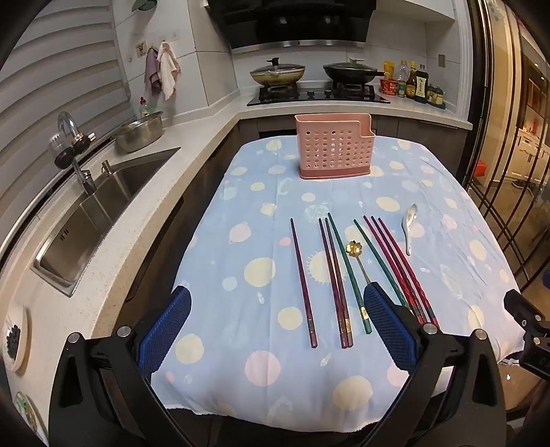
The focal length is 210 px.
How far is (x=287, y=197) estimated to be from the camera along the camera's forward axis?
1.488ft

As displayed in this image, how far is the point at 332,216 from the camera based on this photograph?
40.0cm

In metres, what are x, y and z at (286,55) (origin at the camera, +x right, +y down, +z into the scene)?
(0.076, -1.132, 1.102)

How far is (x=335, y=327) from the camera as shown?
0.816 ft

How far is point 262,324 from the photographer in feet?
0.87

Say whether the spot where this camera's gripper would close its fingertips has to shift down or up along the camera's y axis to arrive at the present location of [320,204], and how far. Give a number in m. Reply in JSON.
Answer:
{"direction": "up", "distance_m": 0.074}

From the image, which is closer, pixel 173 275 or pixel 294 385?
pixel 294 385

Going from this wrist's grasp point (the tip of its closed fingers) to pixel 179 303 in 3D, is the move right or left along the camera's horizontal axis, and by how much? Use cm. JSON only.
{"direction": "left", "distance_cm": 4.8}

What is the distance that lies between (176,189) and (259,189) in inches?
7.83

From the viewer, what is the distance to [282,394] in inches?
7.49

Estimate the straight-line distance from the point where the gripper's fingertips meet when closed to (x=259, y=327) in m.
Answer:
0.17

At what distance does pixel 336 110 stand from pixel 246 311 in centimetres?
91.4

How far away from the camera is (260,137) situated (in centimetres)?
99.6

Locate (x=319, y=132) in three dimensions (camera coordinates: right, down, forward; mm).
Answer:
(94, -193, 417)

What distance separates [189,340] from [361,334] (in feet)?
0.78

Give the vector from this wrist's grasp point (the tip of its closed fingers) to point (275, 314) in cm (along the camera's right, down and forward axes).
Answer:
(0.0, 9.1, 14.4)

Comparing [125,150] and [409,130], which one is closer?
[125,150]

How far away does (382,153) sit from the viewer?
573 millimetres

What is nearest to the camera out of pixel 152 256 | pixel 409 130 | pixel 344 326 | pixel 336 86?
pixel 344 326

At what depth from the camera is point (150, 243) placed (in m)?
0.37

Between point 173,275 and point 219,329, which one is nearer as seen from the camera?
point 219,329

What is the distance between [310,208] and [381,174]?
0.773ft

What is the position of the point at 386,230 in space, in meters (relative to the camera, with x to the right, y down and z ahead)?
(0.205, 0.014, 0.353)

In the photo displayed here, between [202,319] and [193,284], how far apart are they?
68 millimetres

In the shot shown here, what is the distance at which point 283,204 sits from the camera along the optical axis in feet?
1.44

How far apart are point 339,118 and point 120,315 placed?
2.001 ft

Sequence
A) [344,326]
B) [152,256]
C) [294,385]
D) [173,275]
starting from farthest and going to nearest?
[173,275]
[152,256]
[344,326]
[294,385]
